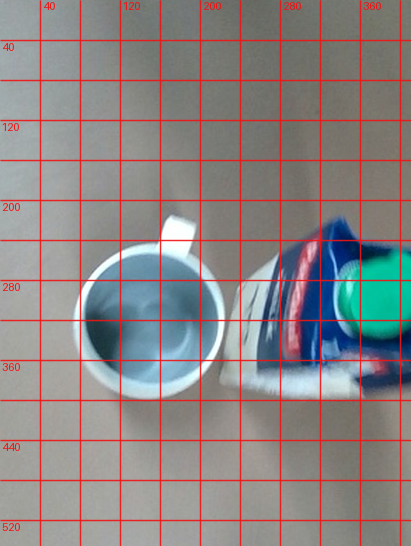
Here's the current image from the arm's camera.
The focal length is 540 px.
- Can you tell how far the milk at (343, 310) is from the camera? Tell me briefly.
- 225 mm or so.
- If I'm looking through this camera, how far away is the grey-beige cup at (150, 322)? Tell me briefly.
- The camera is 397 mm from the grey-beige cup at (150, 322).
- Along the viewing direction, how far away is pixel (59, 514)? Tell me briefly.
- It's 364 mm away.
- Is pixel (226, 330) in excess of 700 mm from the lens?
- Nope
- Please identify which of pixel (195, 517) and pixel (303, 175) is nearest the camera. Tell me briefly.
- Pixel (195, 517), I think.
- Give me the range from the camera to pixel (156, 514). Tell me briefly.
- It's about 374 mm away.
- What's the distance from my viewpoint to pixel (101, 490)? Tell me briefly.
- Depth: 372 mm.
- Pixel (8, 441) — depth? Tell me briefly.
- About 369 mm.
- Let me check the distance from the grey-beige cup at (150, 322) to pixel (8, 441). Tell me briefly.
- It comes to 126 mm.
